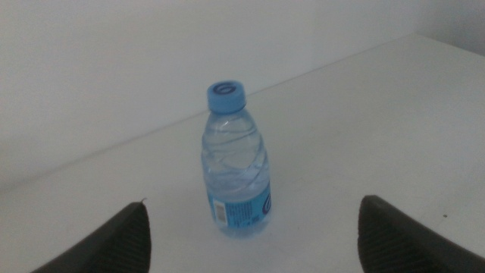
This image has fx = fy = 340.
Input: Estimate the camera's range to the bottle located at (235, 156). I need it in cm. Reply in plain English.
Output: The bottle located at (235, 156) is at a depth of 30 centimeters.
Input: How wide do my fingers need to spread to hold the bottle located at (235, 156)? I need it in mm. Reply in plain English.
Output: To grasp the bottle located at (235, 156), the gripper must open about 61 millimeters.
